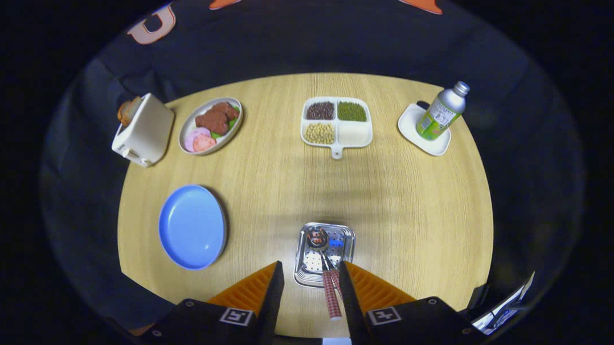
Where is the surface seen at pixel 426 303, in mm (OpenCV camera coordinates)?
(59, 71, 54)

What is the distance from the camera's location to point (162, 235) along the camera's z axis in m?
0.314

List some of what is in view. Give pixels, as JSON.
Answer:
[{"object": "holder", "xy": [324, 254]}, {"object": "cutlery", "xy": [331, 297]}]

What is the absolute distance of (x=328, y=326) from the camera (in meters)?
0.228

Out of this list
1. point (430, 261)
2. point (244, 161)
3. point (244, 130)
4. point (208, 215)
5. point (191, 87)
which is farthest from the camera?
point (191, 87)

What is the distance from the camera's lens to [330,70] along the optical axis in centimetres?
53.8

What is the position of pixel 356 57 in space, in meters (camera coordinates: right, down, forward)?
(0.149, -0.425, 0.466)

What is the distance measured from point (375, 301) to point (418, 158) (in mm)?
350

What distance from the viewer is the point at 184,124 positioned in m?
0.443

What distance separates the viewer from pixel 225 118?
0.419 meters

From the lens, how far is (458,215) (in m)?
0.276

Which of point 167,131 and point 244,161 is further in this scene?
point 167,131

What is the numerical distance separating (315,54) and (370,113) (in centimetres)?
30.9

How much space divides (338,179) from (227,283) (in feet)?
1.086

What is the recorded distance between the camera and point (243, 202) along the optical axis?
35.3 cm

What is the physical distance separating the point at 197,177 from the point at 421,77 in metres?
0.771

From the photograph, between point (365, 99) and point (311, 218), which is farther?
point (365, 99)

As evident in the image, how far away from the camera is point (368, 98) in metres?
0.423
